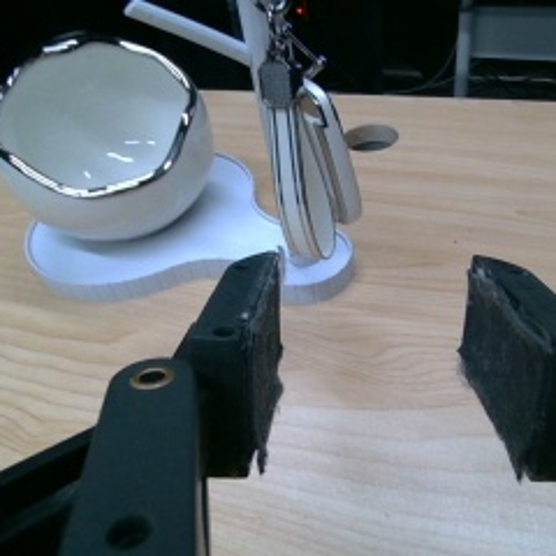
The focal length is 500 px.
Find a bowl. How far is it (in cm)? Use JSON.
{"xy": [96, 116], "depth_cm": 35.3}
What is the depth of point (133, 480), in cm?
5.4
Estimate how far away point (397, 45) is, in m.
2.05
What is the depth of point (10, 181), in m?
0.29
